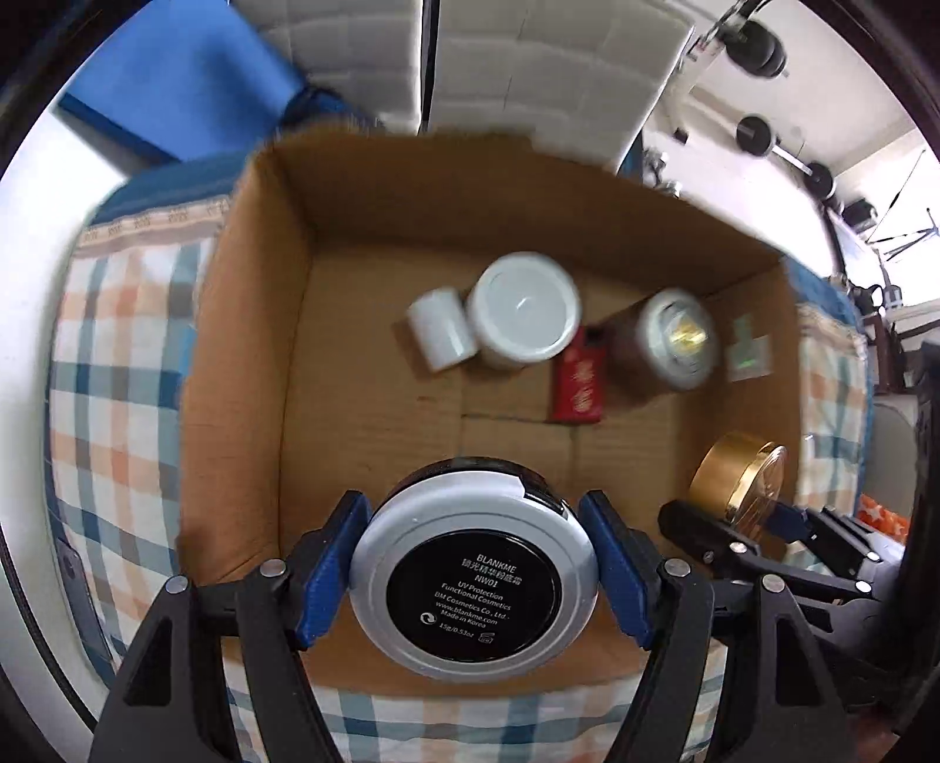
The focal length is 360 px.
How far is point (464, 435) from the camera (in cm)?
23.3
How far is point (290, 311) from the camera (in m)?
0.20
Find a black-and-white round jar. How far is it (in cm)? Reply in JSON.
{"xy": [474, 570], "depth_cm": 8.5}
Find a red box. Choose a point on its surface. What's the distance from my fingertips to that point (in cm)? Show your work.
Where the fingertips would meet: pixel (471, 492), depth: about 13.1 cm
Red box: pixel (579, 380), depth: about 23.6 cm
Ahead = object depth - fingertip depth = 23.6 - 13.1 = 10.5 cm
Right of the fingertips: about 7.2 cm
Down from the fingertips: about -4.7 cm
Straight-line distance = sqrt(ahead^2 + right^2 + down^2) = sqrt(10.5^2 + 7.2^2 + (-4.7)^2) = 13.6 cm
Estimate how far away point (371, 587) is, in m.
0.09
